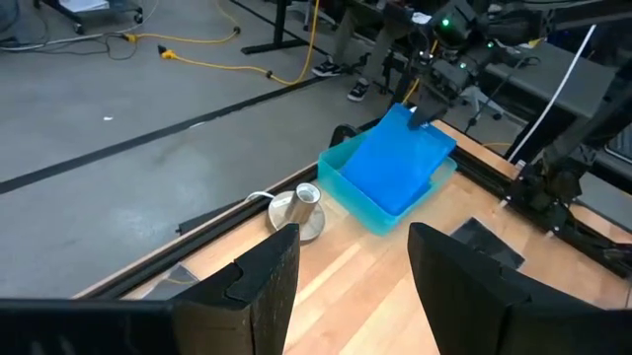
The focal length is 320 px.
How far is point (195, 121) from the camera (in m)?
1.990
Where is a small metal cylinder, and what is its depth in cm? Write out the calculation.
Pixel: (306, 196)
Edge pixels: (290, 199), (313, 209)
Apparent span = √((313 − 290)² + (209 − 199)²) = 25 px
Physical span ≈ 3.8 cm
Distance from the camera = focal length × physical span ÷ apparent span = 320 × 3.8 ÷ 25 = 48.6 cm
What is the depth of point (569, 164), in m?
0.619
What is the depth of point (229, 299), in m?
0.059
